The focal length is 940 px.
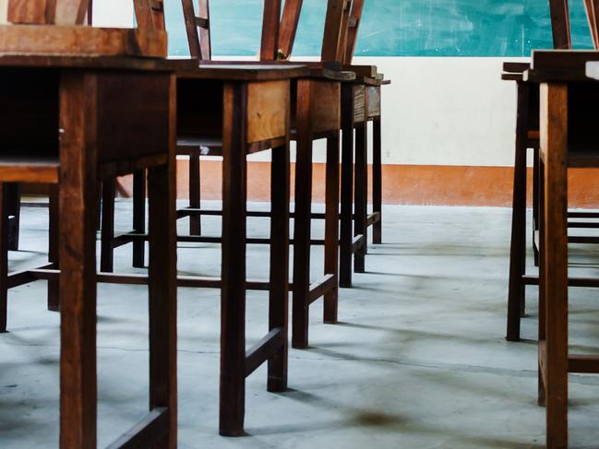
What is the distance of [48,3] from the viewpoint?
121 cm

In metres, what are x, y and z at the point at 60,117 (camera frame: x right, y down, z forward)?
(-0.30, -0.14, 1.20)

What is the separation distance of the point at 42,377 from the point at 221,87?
0.82 m

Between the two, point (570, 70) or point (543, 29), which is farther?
point (543, 29)

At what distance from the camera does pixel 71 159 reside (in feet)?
3.94

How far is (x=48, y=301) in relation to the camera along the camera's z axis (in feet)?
9.91

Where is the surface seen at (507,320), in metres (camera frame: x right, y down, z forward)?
(0.62, 0.29, 2.83)

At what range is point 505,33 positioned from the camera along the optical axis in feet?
19.4

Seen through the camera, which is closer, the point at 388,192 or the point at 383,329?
the point at 383,329

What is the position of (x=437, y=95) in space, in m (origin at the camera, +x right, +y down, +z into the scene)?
(0.88, -0.83, 6.07)

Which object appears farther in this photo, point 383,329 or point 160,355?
point 383,329

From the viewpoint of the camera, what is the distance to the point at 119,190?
644 cm

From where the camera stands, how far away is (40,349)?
252 cm

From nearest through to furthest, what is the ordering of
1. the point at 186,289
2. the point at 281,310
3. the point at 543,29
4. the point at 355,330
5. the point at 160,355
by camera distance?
the point at 160,355, the point at 281,310, the point at 355,330, the point at 186,289, the point at 543,29

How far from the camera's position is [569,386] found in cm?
224

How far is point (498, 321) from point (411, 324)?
0.29m

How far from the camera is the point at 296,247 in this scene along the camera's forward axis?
2.57 metres

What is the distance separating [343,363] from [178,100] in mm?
794

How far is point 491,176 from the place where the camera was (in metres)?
6.02

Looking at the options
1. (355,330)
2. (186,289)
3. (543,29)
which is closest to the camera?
(355,330)

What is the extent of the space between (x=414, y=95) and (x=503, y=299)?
299 centimetres

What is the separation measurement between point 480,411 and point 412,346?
23.3 inches

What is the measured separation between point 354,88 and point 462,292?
2.74 ft
